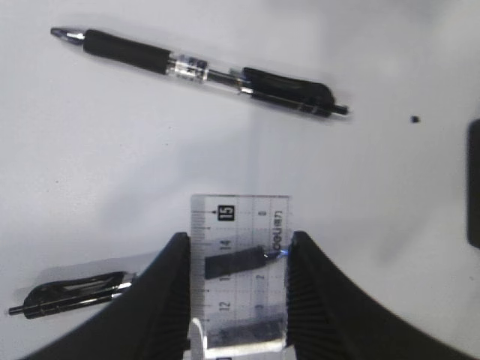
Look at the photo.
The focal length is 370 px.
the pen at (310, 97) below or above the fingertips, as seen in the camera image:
above
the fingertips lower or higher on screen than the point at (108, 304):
higher
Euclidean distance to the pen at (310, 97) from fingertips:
4 inches
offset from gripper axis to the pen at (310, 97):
right by 1 inch, up by 1 inch
